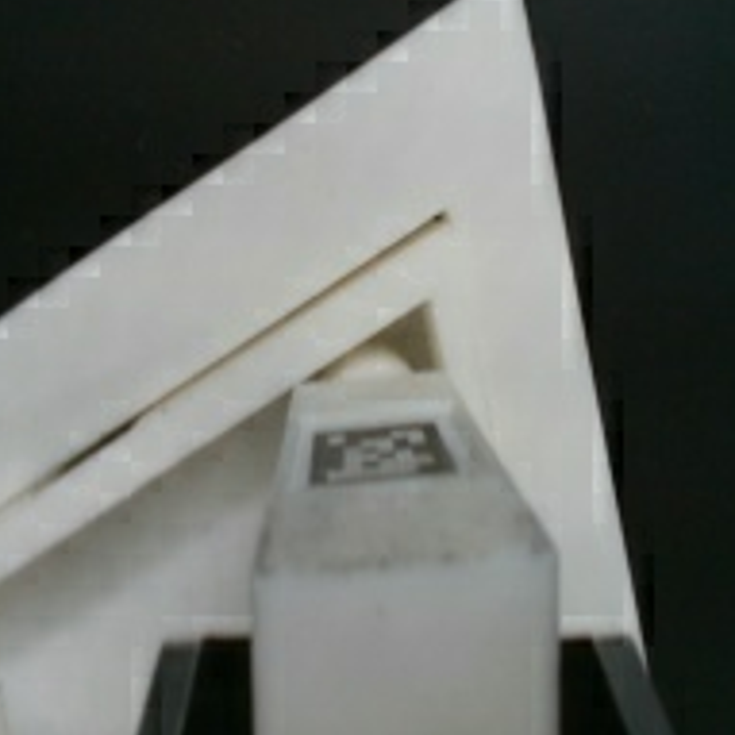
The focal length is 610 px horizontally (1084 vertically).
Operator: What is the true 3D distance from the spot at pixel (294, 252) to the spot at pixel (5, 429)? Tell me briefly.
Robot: Roughly 6.5 cm in a straight line.
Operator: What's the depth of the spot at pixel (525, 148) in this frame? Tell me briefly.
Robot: The camera is 11.7 cm from the spot at pixel (525, 148).
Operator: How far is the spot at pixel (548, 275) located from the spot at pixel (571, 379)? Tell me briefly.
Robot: About 1.3 cm apart.
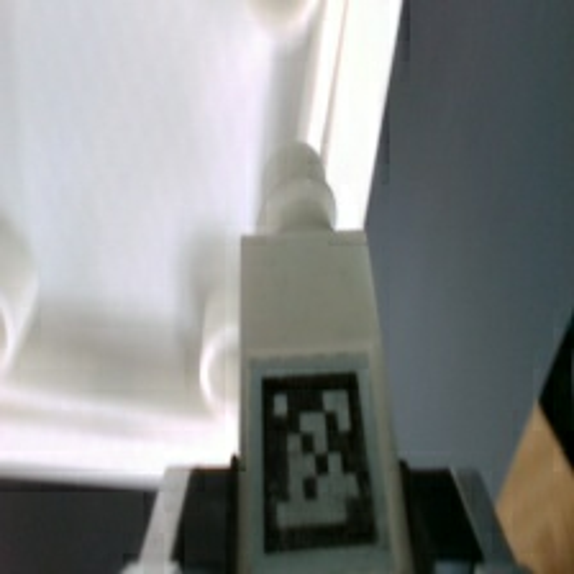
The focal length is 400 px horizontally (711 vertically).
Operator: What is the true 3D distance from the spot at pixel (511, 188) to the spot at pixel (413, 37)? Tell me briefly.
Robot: Roughly 8.0 cm in a straight line.
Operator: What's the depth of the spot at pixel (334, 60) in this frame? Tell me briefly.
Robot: The camera is 18.5 cm from the spot at pixel (334, 60).
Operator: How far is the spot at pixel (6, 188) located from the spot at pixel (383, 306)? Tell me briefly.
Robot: About 19.6 cm apart.
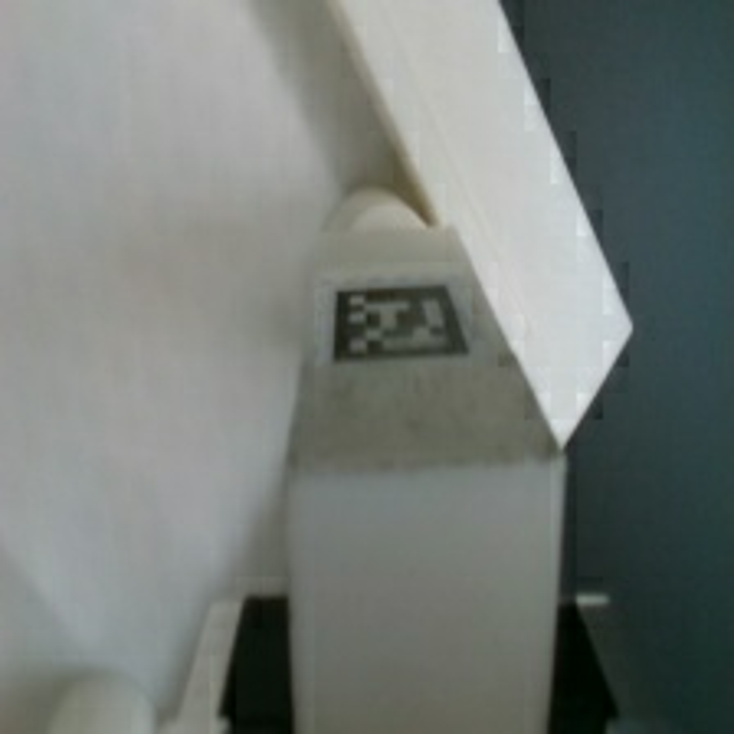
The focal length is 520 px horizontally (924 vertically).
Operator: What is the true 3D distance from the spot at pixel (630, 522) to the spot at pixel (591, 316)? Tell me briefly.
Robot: Roughly 6.7 cm in a straight line.
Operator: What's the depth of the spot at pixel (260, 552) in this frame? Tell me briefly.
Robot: The camera is 15.7 cm from the spot at pixel (260, 552).
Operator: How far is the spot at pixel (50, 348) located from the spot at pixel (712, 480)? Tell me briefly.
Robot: About 20.7 cm apart.
